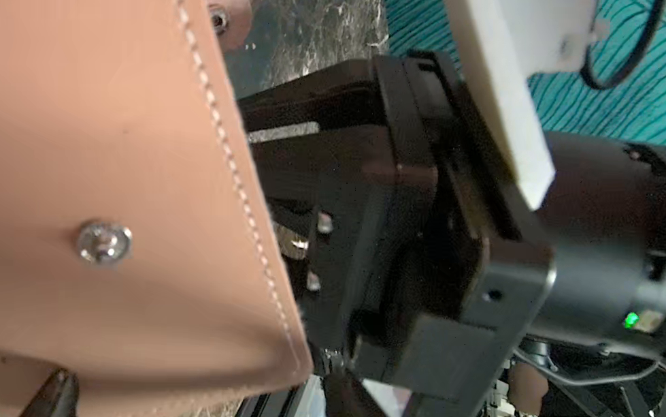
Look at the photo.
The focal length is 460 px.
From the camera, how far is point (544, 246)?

0.111m

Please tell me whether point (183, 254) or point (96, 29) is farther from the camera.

point (183, 254)

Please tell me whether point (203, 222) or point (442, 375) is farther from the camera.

point (442, 375)

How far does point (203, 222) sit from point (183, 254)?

0.008m

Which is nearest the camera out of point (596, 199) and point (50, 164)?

point (50, 164)

